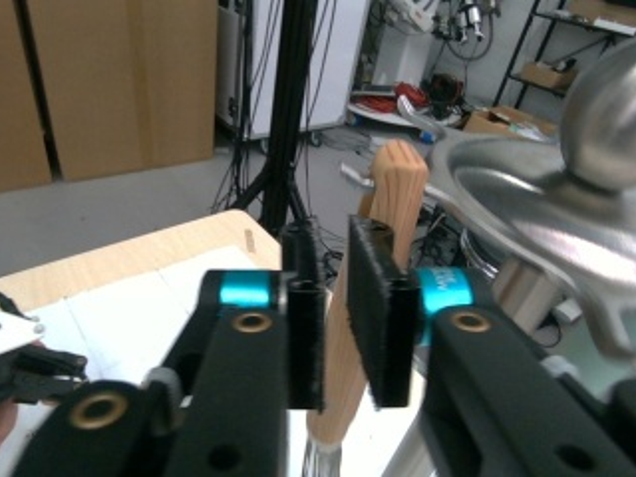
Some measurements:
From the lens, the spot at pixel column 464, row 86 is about 3.3 m away.
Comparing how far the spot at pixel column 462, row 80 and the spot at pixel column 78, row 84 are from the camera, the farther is the spot at pixel column 462, row 80.
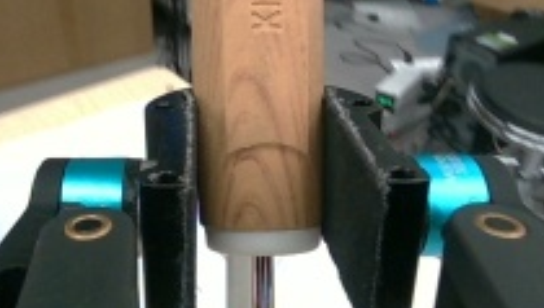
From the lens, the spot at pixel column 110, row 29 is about 2.2 m away.
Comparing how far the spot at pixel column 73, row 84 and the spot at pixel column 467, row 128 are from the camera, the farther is the spot at pixel column 73, row 84.
